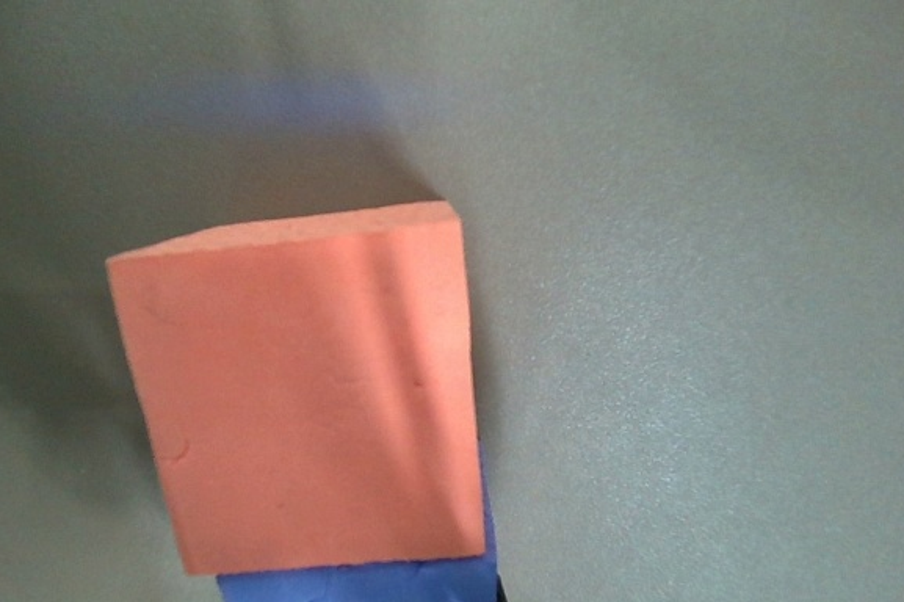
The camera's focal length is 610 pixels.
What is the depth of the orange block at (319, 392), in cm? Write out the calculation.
True size: about 5.7 cm
Edge pixels: (144, 412), (470, 376)
Apparent size = sqrt((470 - 144)^2 + (412 - 376)^2) = 328 px
Distance from the camera = focal length * true size / apparent size = 610 * 5.7 / 328 = 10.6 cm
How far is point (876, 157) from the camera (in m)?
0.142
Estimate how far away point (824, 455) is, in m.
0.166
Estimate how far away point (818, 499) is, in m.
0.171
